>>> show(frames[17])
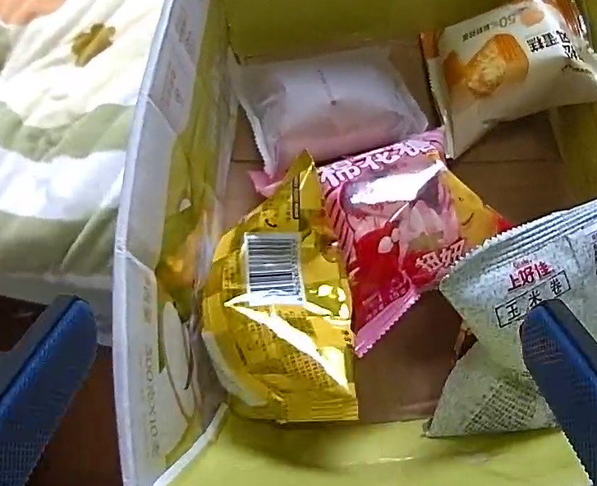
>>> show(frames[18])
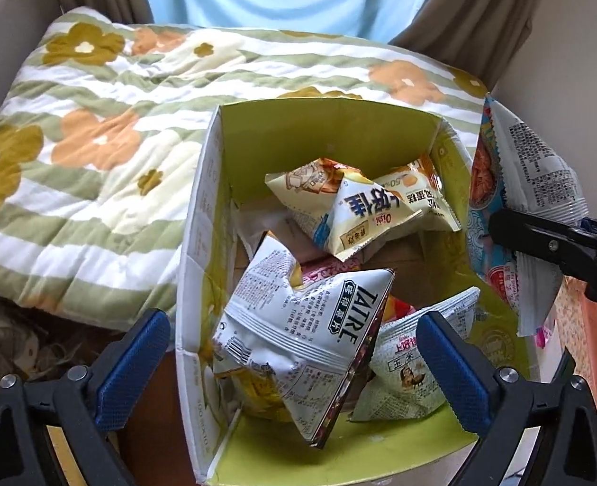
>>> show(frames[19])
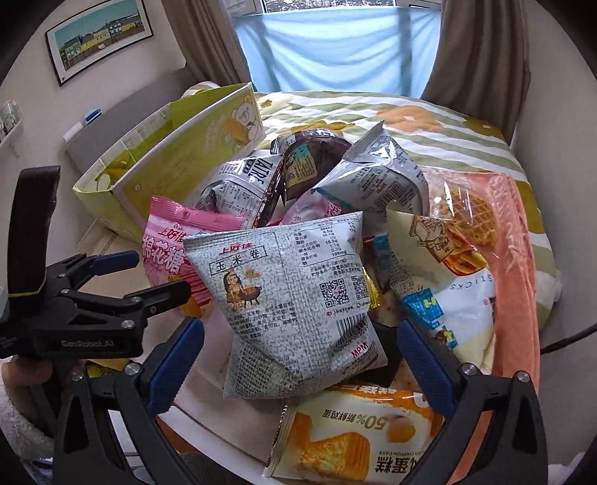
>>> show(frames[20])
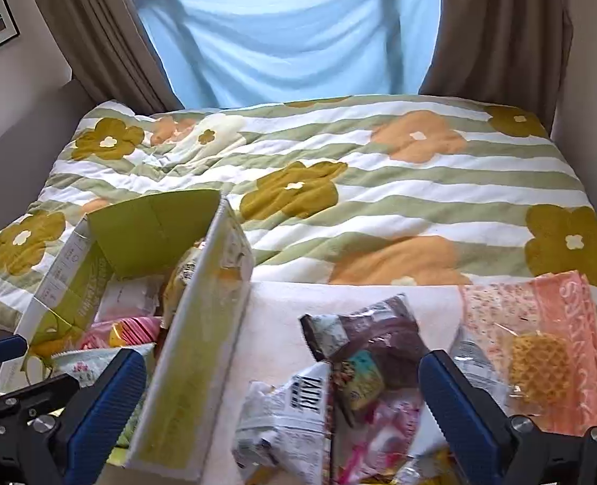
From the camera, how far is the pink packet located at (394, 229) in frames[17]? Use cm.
23.7 cm.
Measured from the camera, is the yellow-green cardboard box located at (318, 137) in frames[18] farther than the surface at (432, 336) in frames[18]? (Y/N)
Y.
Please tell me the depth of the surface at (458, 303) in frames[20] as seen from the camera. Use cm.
35.5 cm.
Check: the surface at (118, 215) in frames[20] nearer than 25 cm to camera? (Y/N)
N.
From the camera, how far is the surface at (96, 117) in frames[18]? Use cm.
61.8 cm.
